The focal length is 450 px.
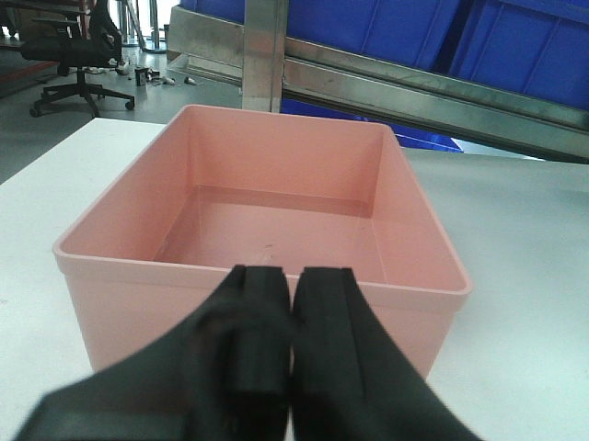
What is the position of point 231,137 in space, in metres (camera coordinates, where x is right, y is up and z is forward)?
(-0.059, 0.071, 0.515)

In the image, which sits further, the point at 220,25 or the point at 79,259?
the point at 220,25

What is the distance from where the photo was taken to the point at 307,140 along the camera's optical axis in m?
0.51

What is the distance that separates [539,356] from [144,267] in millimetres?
309

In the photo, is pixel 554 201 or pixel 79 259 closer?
pixel 79 259

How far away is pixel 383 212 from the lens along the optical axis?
18.57 inches

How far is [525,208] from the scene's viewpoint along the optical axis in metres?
0.59

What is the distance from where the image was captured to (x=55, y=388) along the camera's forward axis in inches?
11.84

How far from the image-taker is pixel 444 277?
0.29 metres

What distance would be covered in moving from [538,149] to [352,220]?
0.55 metres

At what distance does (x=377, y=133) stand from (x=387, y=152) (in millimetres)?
33

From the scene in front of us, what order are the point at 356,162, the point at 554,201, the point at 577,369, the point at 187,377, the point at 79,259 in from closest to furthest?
the point at 187,377, the point at 79,259, the point at 577,369, the point at 356,162, the point at 554,201

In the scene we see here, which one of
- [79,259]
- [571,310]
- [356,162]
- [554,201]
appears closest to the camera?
[79,259]

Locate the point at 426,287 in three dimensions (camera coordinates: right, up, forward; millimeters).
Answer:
(99, -61, 317)

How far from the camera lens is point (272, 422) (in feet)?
0.26

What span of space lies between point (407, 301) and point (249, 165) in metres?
0.32

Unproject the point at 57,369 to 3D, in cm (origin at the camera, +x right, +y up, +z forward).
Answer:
(-15.3, -11.5, 30.9)

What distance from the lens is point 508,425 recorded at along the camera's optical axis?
0.30m

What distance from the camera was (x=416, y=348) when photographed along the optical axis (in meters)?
0.28

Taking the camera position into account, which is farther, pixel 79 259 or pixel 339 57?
pixel 339 57

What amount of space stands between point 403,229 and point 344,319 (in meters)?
0.31

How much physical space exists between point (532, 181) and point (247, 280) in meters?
0.68

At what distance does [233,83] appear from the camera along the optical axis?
0.75 meters
